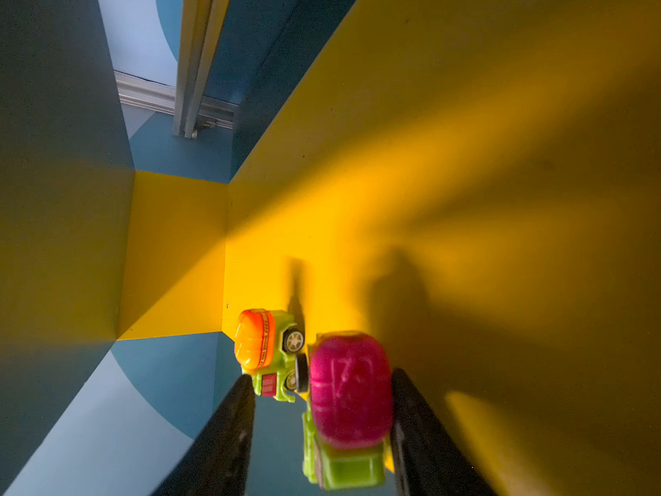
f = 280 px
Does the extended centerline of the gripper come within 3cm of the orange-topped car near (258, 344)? No.
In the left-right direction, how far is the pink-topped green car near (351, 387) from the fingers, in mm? 12mm right.
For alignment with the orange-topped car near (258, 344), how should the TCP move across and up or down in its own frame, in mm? 30mm left, 32mm down.
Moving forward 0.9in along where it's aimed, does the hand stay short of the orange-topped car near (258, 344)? Yes.
